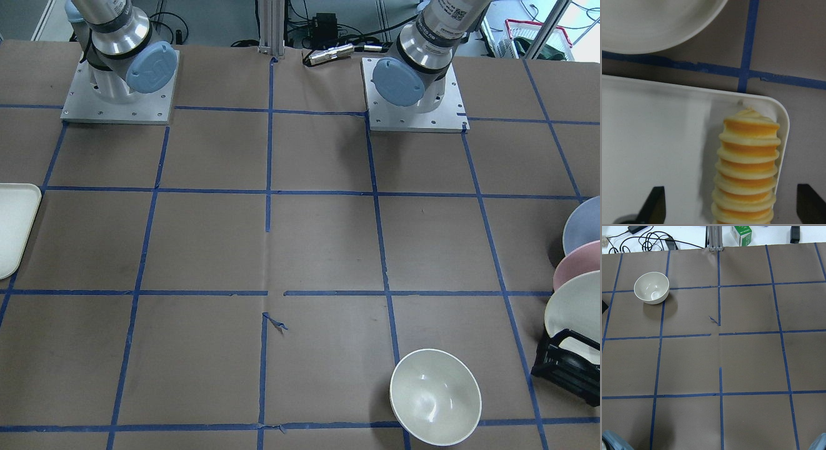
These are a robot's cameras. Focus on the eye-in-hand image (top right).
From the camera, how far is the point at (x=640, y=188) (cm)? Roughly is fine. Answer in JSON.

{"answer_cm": 24}

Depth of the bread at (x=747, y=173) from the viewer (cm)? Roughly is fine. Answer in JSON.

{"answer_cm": 20}

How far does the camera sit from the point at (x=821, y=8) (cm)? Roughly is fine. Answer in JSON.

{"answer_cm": 23}

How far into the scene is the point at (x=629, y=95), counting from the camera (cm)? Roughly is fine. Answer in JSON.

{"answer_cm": 22}

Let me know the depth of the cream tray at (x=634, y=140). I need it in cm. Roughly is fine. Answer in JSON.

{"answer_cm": 23}

